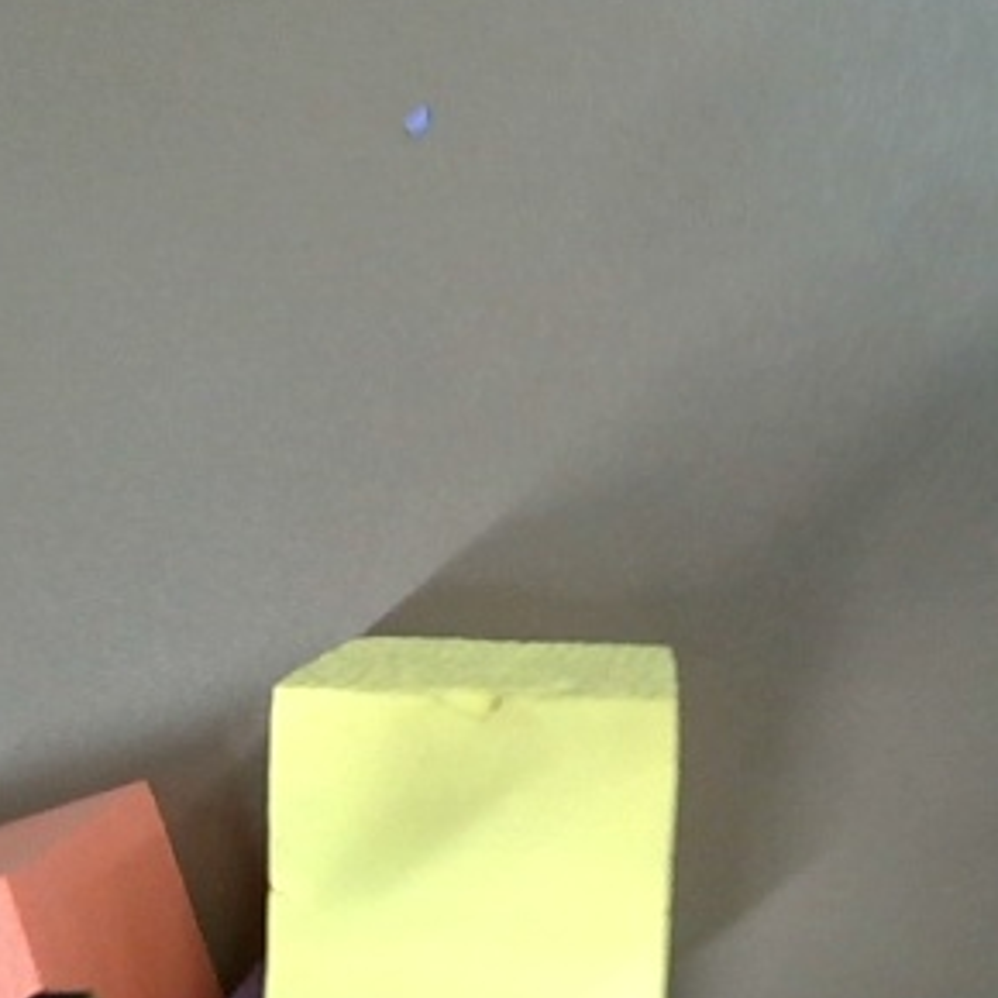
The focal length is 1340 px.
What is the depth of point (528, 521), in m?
0.247
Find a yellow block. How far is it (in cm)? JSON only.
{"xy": [473, 796], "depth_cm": 19.0}
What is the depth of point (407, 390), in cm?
24.6
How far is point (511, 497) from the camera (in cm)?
24.7
